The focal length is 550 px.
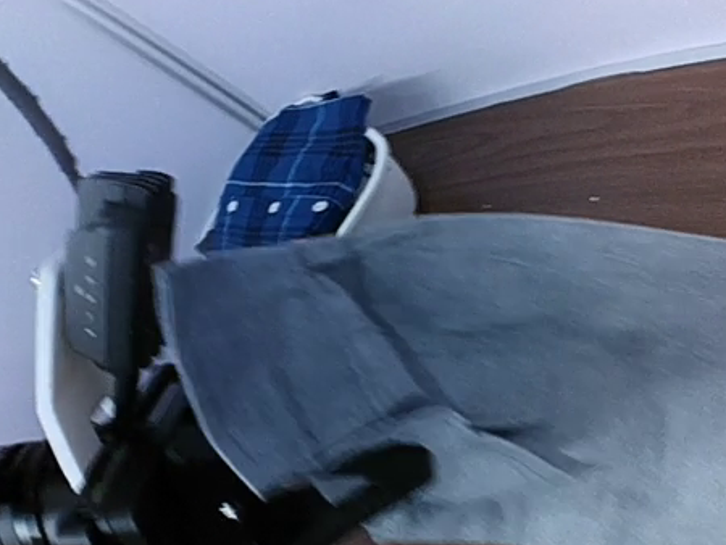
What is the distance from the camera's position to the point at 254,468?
0.141 meters

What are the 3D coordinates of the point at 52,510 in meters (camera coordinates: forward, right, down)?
(0.141, -0.098, 0.072)

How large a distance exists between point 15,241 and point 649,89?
2.402 feet

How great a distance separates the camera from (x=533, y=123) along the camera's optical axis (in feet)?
1.608

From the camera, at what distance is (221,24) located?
0.645 meters

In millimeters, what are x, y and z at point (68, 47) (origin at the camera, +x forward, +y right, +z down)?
(651, -414, -319)

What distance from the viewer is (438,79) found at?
0.602 m

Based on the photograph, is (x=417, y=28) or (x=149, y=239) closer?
(x=149, y=239)

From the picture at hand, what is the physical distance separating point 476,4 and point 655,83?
0.183 meters

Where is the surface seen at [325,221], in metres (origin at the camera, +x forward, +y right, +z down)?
(0.520, -0.036, -0.048)

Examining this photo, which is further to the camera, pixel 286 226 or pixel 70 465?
pixel 286 226

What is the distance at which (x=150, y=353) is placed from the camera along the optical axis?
14.7cm

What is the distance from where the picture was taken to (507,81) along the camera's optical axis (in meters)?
0.554

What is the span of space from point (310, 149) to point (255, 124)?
280mm

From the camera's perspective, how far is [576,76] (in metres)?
0.481

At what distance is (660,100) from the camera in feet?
1.267

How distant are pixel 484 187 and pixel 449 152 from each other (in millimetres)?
89

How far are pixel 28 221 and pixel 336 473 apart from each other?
25.66 inches

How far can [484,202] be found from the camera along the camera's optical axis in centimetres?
49.0

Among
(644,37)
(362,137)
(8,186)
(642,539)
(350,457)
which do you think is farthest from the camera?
(8,186)

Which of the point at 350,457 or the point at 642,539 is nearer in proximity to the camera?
the point at 350,457

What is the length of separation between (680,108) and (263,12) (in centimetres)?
46.5

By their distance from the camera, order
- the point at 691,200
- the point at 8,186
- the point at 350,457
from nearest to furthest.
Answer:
1. the point at 350,457
2. the point at 691,200
3. the point at 8,186
